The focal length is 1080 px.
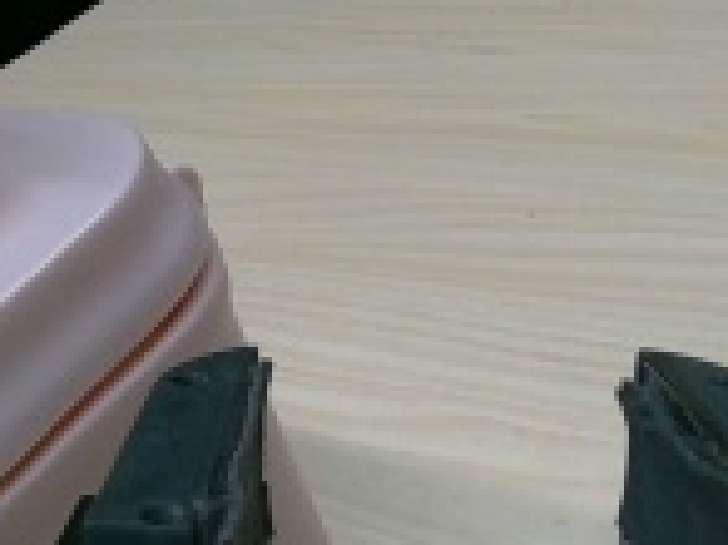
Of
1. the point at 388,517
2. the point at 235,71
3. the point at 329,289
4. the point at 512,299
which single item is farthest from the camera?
the point at 235,71

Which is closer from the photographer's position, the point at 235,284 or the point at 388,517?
the point at 388,517

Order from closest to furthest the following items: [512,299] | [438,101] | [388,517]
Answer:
[388,517], [512,299], [438,101]

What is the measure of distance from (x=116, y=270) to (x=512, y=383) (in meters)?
0.189

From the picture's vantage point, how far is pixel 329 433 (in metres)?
0.314

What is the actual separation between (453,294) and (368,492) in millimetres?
87

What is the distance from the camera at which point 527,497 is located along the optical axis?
0.274 m

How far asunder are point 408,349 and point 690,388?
0.245 m

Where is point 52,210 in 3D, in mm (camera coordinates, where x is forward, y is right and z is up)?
(143, -41, 8)

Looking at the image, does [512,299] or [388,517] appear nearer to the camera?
[388,517]

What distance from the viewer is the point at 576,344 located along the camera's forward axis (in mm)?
318

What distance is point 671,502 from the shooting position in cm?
9.0

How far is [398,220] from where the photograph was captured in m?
0.401

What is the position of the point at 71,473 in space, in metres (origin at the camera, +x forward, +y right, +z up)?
(0.136, -0.037, -0.026)

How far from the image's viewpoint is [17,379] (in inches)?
5.13

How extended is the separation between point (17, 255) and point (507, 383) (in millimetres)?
198

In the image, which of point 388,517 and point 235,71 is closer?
point 388,517

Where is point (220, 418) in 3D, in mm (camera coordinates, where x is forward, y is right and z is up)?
(90, -12, -12)

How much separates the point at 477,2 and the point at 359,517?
33.6cm

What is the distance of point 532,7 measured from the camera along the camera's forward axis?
524 millimetres

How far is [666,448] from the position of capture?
0.090 metres

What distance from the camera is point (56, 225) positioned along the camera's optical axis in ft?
0.459

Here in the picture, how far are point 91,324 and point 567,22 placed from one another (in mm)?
401
